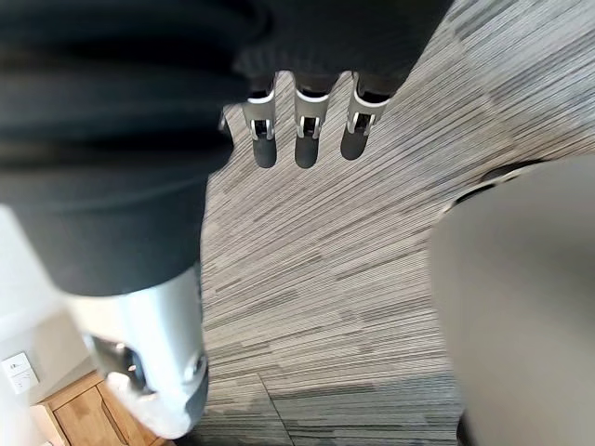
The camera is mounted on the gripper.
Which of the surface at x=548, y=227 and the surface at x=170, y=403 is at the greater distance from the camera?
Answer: The surface at x=548, y=227
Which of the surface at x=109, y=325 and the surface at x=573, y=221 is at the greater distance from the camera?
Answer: The surface at x=573, y=221
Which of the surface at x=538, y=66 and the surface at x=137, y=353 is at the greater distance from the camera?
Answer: The surface at x=538, y=66
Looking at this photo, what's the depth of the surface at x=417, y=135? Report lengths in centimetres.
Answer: 54.9 cm
